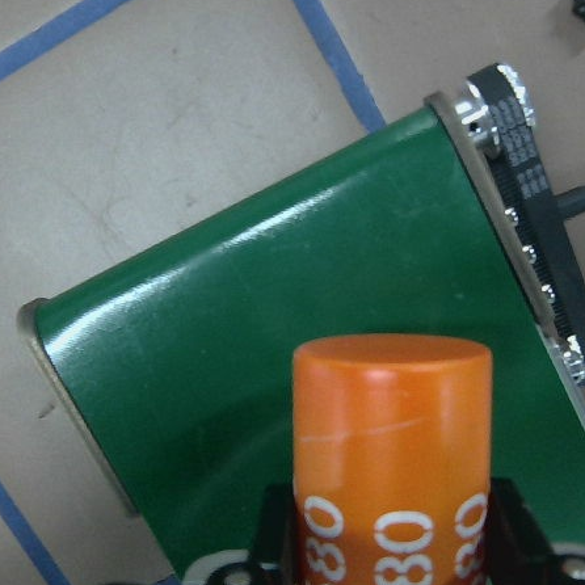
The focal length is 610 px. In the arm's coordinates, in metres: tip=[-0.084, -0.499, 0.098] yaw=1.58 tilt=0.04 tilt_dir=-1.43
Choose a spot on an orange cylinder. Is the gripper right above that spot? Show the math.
Orange cylinder: pixel (392, 407)
Spot straight below the gripper: (386, 515)
Error right in the picture: about 0.001 m
Error up in the picture: about 0.037 m
Picture right, in the arm's axes = (cos(yaw), sin(yaw)) = (cos(1.58), sin(1.58)) = (-0.009, 1.000)
Picture up, in the arm's axes = (-sin(yaw), cos(yaw)) = (-1.000, -0.009)
Move = error right * picture right + error up * picture up = 0.001 * (-0.009, 1.000) + 0.037 * (-1.000, -0.009) = (-0.037, 0.001) m
New position = tip + move = (-0.084, -0.499) + (-0.037, 0.001) = (-0.121, -0.498) m
Distance to move = sqrt((-0.037)^2 + 0.001^2) = 0.037 m
Lined up (within 0.02 m)? 0.037 >= 0.02, so no
